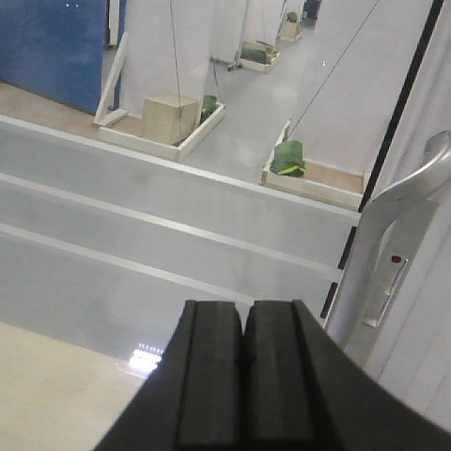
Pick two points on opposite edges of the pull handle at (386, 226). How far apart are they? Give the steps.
Real span: about 19.6 cm
Edge pixels: (326, 320), (449, 130)
Span in pixels = sqrt((449 - 326)^2 + (320 - 130)^2) = 226 px
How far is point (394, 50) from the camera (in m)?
0.406
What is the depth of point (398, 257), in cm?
43.3
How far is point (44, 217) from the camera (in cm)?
50.5
